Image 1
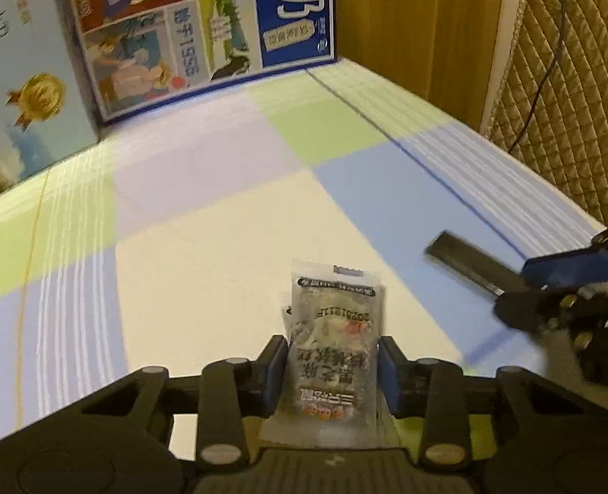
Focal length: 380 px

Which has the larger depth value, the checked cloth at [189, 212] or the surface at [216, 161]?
The surface at [216, 161]
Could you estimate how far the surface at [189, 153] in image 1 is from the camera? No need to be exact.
Around 30 centimetres
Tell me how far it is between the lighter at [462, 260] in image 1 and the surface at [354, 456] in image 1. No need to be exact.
Around 16 centimetres
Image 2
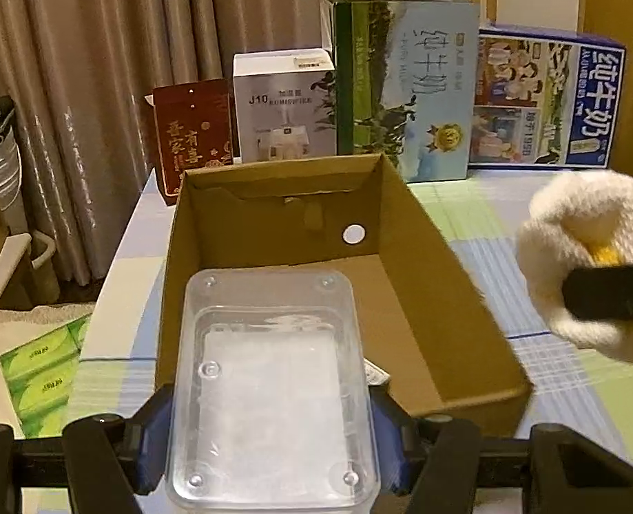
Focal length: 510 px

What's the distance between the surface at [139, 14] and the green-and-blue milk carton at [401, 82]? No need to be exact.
Around 112 centimetres
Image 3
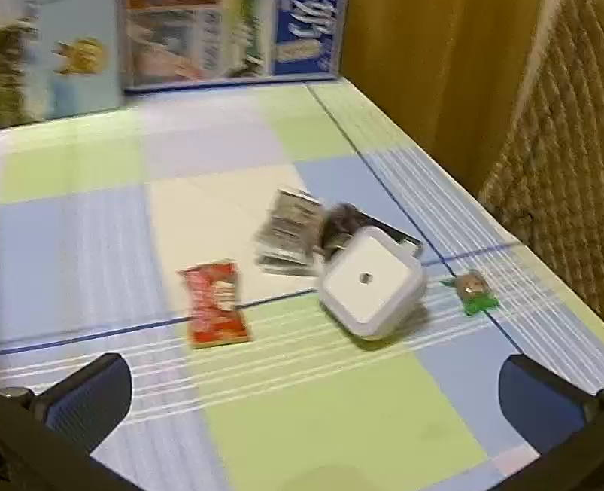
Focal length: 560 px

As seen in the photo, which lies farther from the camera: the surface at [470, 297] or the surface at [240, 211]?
The surface at [240, 211]
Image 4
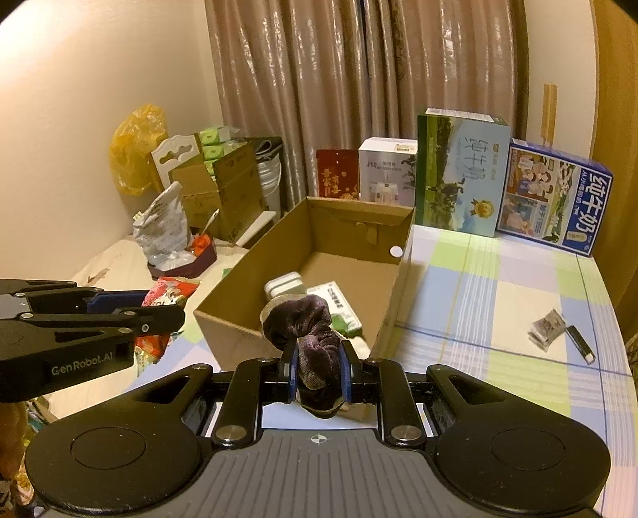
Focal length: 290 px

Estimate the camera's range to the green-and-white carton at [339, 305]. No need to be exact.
Around 46 centimetres
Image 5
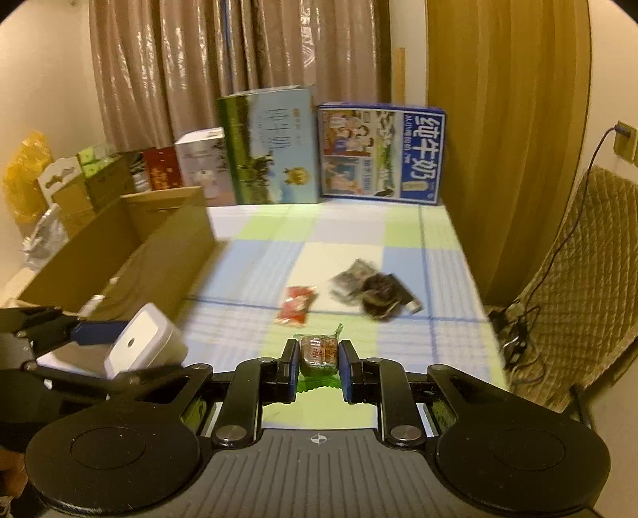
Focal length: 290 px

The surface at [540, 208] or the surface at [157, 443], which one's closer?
The surface at [157, 443]
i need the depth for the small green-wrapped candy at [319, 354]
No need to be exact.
Around 12 centimetres
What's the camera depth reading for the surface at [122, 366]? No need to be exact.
Around 17 centimetres
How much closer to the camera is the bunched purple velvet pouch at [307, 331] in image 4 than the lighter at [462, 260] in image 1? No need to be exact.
5 centimetres
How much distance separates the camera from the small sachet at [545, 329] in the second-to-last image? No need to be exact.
Around 37 centimetres
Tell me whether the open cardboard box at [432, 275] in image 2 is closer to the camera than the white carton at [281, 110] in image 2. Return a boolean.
True
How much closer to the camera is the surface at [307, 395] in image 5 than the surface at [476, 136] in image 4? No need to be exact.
18 centimetres
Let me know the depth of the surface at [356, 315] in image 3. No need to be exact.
Around 38 centimetres
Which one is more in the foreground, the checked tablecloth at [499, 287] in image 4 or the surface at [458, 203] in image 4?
The checked tablecloth at [499, 287] in image 4
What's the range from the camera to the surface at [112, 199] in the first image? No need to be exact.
Around 27 centimetres
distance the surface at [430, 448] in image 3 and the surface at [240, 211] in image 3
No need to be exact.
Around 27 centimetres
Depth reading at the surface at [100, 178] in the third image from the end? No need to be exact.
Around 51 centimetres
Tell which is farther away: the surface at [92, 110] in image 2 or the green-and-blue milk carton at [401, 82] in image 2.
The surface at [92, 110] in image 2
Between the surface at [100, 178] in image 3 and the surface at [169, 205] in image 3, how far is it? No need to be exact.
Around 9 centimetres
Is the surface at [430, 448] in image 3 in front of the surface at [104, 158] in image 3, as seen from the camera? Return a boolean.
True
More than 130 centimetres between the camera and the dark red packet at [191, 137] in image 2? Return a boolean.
False
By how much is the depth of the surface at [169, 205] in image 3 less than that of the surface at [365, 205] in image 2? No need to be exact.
8 centimetres
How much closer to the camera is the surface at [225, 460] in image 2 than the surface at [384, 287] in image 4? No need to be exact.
41 centimetres
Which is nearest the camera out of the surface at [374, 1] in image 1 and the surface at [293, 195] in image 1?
The surface at [293, 195] in image 1
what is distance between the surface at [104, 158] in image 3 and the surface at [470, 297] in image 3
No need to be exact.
Around 38 centimetres
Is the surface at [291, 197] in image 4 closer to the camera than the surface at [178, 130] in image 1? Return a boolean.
False
